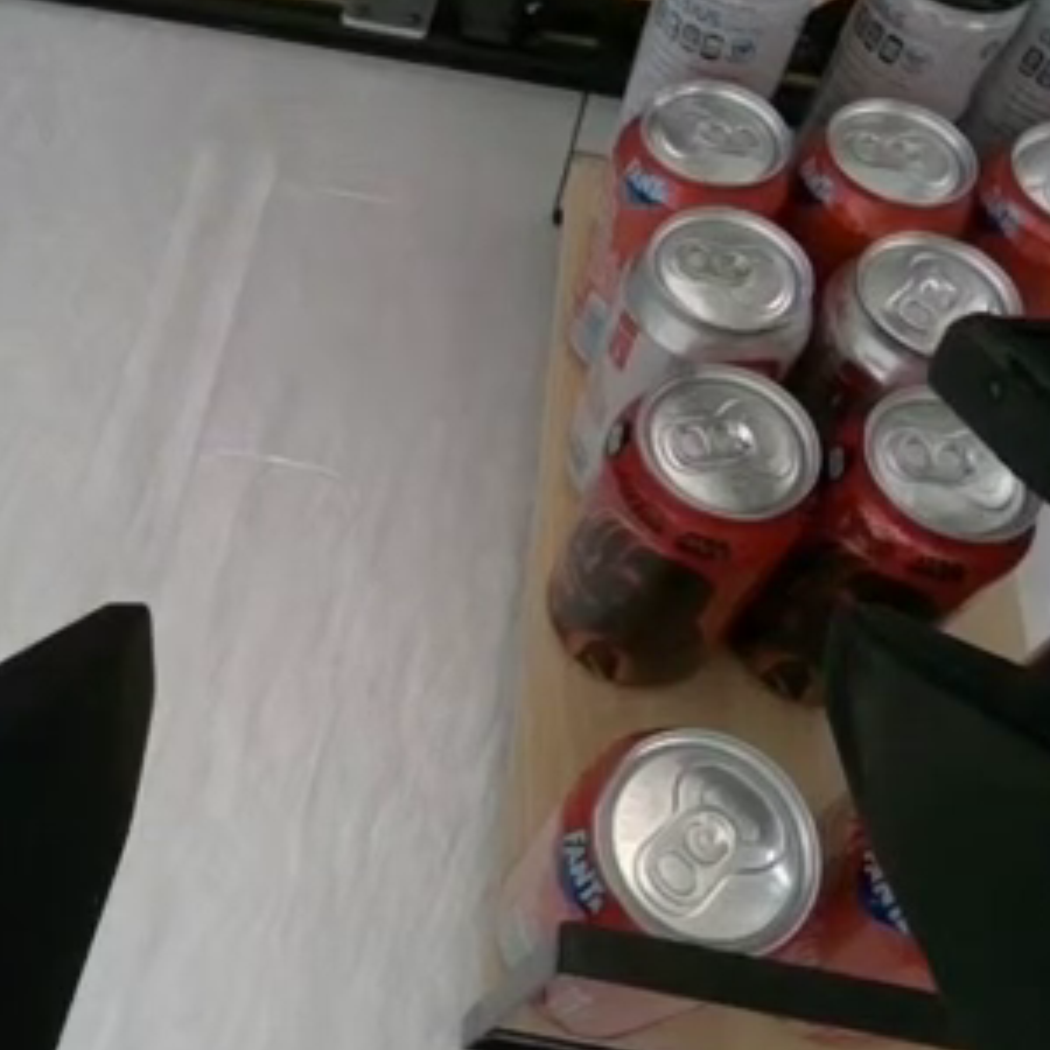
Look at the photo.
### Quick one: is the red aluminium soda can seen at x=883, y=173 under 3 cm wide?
No.

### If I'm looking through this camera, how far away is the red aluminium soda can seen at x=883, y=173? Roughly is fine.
Approx. 40 cm.

